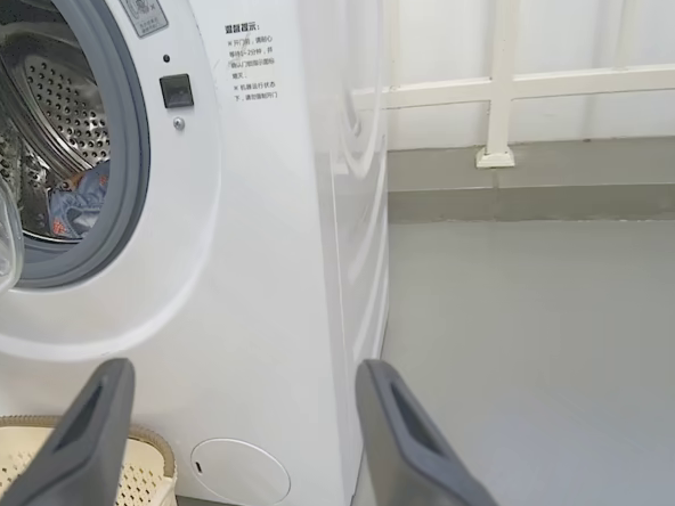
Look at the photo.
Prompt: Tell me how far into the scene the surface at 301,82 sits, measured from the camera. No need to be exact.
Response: About 34 centimetres

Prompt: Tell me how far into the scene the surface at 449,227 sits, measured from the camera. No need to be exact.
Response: About 114 centimetres

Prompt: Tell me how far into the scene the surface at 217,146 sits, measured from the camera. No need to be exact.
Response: About 38 centimetres

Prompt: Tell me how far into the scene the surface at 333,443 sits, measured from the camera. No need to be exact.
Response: About 48 centimetres

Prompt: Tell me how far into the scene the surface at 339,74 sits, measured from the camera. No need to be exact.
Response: About 42 centimetres

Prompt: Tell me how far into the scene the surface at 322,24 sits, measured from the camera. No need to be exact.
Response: About 37 centimetres

